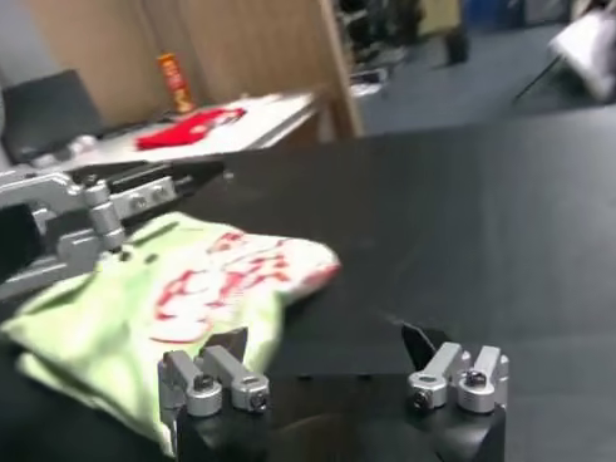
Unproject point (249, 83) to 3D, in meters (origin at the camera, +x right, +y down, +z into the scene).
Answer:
(-0.225, -0.559, 1.578)

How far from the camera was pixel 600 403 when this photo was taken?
0.745 ft

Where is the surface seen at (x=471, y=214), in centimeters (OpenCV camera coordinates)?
(17.6, -1.8, 44.7)

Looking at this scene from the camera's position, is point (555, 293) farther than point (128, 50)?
No

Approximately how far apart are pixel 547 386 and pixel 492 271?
12.5 centimetres

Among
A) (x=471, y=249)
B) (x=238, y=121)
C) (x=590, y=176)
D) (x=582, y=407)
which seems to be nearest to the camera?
(x=582, y=407)

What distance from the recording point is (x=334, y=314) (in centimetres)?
33.7

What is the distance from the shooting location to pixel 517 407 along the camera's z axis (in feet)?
0.77

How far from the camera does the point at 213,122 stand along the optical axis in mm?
1182

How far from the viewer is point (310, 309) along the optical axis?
1.146ft

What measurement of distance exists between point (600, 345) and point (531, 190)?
9.88 inches

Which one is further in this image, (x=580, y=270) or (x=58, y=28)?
(x=58, y=28)

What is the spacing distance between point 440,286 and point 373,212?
0.17 meters

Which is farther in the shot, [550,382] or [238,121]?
[238,121]

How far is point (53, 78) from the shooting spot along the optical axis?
1.47 meters

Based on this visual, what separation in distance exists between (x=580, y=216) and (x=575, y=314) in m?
0.16

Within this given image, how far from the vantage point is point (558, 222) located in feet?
1.31

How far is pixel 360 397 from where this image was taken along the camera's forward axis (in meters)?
0.15

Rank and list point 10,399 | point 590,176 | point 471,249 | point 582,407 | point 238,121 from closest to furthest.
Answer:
1. point 582,407
2. point 10,399
3. point 471,249
4. point 590,176
5. point 238,121

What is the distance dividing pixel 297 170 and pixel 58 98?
1.25 m

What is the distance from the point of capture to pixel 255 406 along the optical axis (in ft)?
0.48

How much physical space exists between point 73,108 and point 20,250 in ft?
5.13

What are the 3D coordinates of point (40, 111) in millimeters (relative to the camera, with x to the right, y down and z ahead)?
(-932, -417, 1432)
